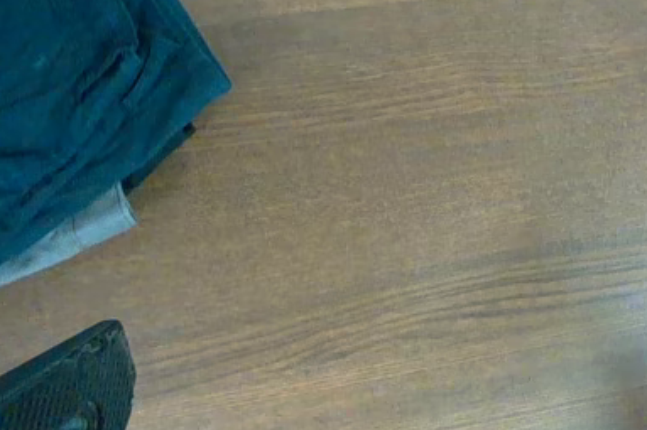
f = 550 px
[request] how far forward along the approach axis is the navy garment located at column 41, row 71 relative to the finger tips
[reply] Something like 280 millimeters.
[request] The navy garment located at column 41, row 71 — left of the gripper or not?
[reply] Yep.
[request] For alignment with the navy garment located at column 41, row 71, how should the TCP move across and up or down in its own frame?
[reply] Go 241 millimeters left and 38 millimeters down.
